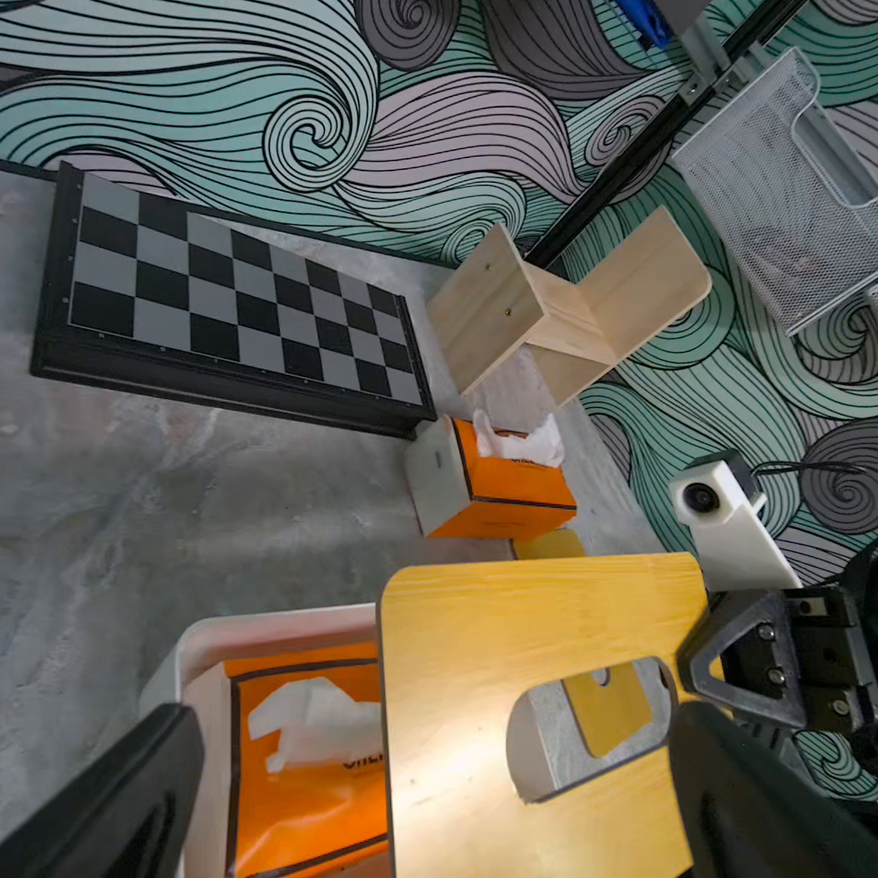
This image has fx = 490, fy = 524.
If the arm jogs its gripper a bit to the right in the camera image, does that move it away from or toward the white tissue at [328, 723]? away from
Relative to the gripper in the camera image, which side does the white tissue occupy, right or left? left
